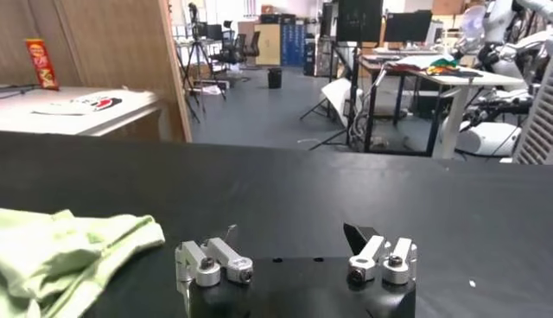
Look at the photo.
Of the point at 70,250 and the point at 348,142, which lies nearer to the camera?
the point at 70,250
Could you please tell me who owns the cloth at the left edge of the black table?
Sorry, the photo can't show that.
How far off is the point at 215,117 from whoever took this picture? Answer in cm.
about 354.5 centimeters
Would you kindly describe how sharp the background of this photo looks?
The background is somewhat soft and lacks fine detail, though the main furniture can still be made out.
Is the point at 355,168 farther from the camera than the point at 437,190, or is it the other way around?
the point at 355,168
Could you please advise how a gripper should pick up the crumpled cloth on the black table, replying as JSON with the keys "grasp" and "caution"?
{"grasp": "pinch a raised fold and lift slowly", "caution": "avoid pressing the fingertips hard into the table"}
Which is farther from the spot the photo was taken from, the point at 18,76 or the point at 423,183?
the point at 18,76
